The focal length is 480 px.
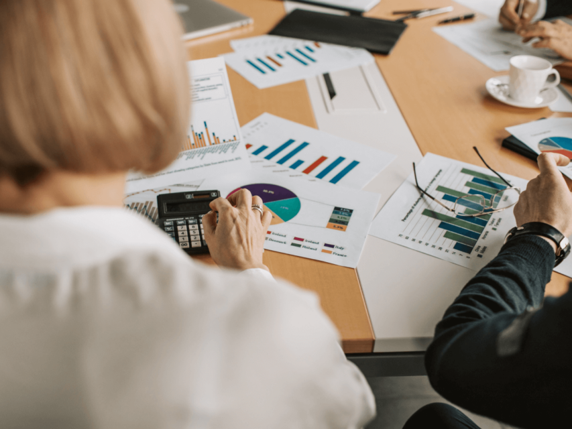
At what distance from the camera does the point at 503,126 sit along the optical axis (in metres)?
1.20

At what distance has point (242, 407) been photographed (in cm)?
38

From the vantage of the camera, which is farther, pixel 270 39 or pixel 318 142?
pixel 270 39

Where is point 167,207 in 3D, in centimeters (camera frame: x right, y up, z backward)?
(-21, 1, -86)

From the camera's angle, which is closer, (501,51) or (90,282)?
(90,282)

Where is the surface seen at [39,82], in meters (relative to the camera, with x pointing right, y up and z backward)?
(-0.18, 0.10, -0.34)

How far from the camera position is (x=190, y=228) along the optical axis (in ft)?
2.71

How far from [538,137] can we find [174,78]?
1003mm

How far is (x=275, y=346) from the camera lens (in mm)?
386

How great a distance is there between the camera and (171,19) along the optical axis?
40 cm

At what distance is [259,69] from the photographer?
4.64 ft

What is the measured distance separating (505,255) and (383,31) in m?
1.09

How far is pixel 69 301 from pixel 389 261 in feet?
1.88

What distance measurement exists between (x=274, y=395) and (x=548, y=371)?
34cm

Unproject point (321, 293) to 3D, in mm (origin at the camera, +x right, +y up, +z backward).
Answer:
(56, -126, -772)

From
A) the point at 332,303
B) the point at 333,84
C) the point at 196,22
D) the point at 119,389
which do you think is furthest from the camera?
the point at 196,22

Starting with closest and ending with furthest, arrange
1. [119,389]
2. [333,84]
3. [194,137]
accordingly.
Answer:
[119,389] → [194,137] → [333,84]

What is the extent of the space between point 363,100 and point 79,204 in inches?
39.2

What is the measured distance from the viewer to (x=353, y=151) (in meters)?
1.09

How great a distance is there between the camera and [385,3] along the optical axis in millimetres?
1861

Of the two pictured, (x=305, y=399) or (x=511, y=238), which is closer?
(x=305, y=399)

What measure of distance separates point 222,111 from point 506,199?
0.65m

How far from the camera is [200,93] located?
1.17m
